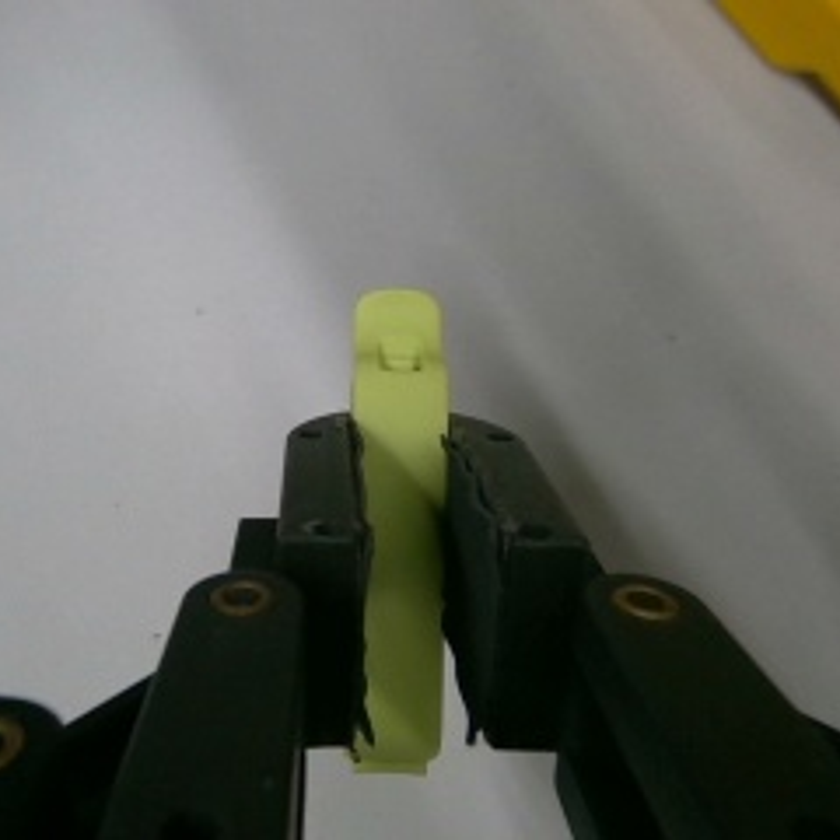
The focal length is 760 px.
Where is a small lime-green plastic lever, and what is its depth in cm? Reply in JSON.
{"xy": [400, 400], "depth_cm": 8.9}
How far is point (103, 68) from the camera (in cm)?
20.2
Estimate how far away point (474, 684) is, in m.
0.076
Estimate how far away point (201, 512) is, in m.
0.166
